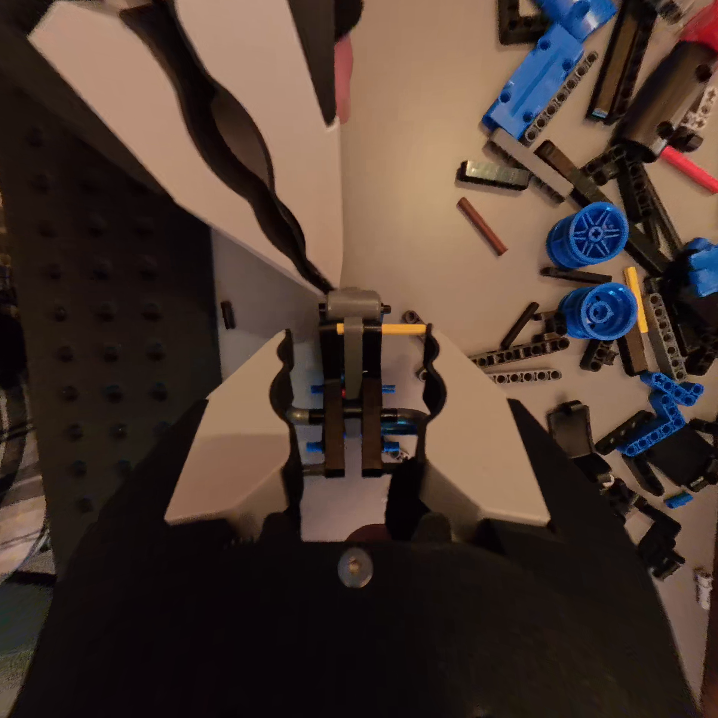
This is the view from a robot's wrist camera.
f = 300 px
Q1. Which is nearest the camera out of the yellow axle located at (402, 329) and point (114, 407)?
A1. the yellow axle located at (402, 329)

Q2. How far from the camera would you say point (374, 143) is?
A2. 7 inches

Q3. I wonder if point (676, 476) is further away from the camera than point (583, 68). True or false?
A3. true

